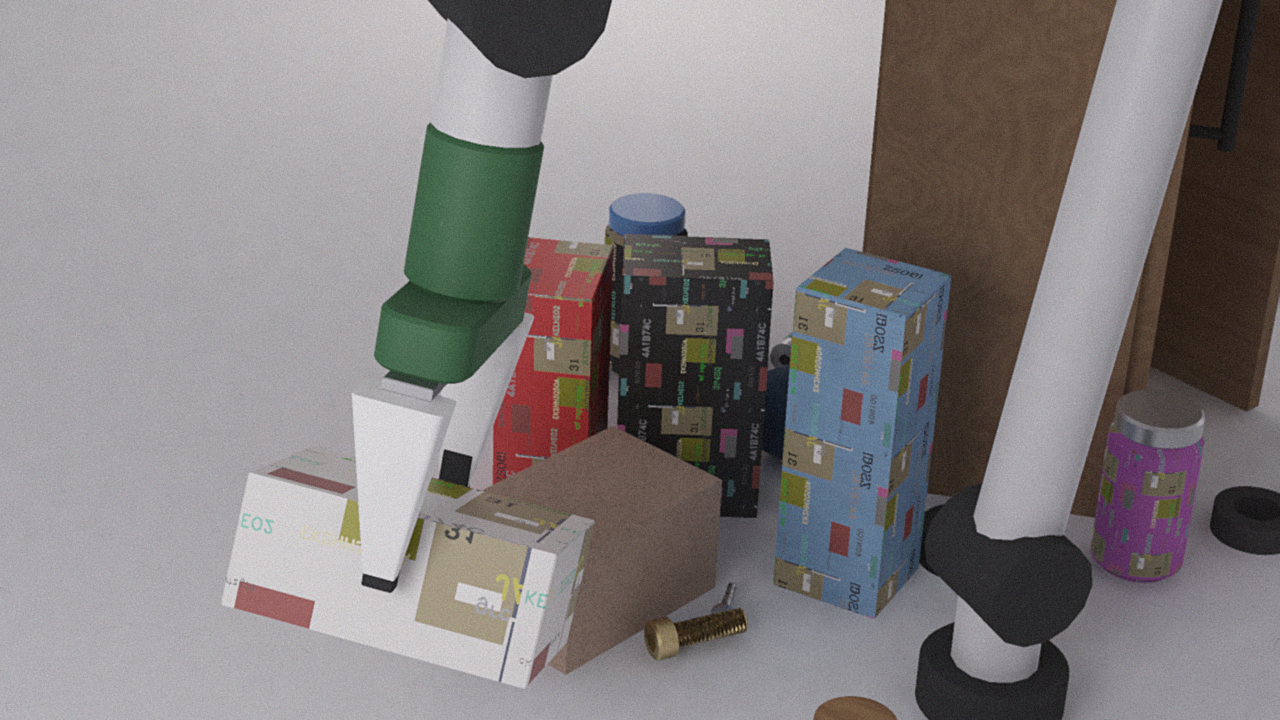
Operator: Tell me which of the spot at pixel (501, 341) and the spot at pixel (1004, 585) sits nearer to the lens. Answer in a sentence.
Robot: The spot at pixel (501, 341) is closest.
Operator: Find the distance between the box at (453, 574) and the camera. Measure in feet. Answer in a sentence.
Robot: I'd estimate 3.4 feet.
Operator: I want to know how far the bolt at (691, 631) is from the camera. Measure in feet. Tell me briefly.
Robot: Roughly 4.4 feet.
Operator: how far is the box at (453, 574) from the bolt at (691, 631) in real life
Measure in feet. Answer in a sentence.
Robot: They're about 1.1 feet apart.
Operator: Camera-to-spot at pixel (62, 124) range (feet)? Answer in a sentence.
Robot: That's 6.7 feet.
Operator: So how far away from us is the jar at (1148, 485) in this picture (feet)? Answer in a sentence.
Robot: Its depth is about 4.6 feet.
